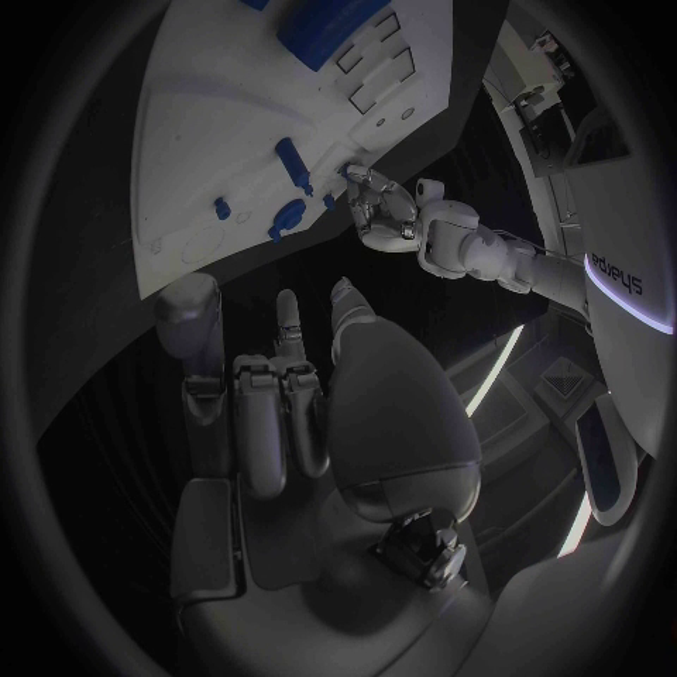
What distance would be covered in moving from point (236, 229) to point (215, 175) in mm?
125

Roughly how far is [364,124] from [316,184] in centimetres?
11.6

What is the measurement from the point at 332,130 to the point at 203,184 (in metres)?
0.148

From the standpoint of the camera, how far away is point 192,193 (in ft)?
0.359

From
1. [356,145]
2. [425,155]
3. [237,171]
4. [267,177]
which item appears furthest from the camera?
[425,155]

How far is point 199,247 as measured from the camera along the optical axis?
7.73 inches

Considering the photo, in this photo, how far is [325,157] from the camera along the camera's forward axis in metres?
0.209

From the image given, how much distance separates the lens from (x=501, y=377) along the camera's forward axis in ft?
5.664

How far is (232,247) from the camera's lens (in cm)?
26.3

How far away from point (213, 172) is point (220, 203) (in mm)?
33

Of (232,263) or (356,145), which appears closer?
(356,145)

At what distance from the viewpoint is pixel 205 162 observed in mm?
95

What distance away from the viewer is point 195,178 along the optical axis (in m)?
0.099

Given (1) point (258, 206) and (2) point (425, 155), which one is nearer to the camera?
(1) point (258, 206)

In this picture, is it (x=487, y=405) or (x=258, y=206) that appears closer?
(x=258, y=206)

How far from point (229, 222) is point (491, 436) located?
2.472m

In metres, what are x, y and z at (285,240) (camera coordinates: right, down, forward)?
(-0.118, -0.190, 0.434)

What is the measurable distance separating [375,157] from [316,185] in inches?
5.05

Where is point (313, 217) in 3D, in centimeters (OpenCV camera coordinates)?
(-4.7, -22.5, 41.3)

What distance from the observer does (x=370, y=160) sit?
288 mm

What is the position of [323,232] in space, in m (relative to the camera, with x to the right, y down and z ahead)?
(-0.034, -0.281, 0.596)

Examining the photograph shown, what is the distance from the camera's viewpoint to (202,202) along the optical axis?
0.412ft

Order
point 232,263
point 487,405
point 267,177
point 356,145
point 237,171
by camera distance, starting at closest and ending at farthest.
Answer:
point 237,171 < point 267,177 < point 356,145 < point 232,263 < point 487,405
